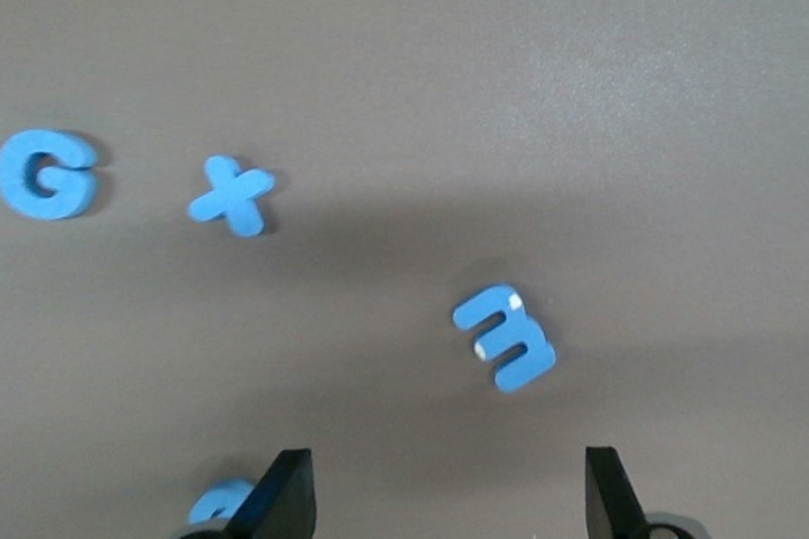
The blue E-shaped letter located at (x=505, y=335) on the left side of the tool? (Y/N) N
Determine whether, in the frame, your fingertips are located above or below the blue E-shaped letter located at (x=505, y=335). below
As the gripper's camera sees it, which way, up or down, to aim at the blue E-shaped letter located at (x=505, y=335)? up
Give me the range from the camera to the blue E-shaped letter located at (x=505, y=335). approximately 22.5 cm
